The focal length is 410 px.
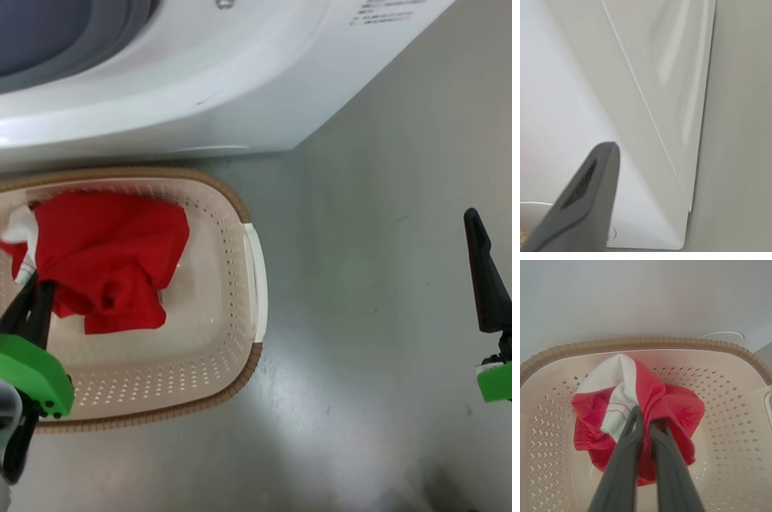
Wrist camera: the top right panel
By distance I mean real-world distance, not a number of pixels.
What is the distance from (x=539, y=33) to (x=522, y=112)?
0.236ft

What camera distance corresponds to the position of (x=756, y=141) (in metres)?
0.478

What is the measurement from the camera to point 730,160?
47.4cm

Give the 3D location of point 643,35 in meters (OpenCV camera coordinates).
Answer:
(-0.002, -0.067, 0.294)

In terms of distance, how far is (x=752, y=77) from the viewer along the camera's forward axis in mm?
536

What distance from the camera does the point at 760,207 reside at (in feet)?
1.416

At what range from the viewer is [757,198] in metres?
0.438

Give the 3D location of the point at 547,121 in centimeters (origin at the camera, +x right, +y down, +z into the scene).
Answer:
(-5.9, -0.3, 24.7)

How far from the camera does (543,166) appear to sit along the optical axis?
0.977ft

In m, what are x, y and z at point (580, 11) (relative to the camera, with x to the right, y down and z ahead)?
(-0.034, -0.059, 0.205)

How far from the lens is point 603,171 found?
0.092 m

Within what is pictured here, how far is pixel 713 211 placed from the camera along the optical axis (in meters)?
0.446

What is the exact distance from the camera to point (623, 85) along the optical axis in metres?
0.259
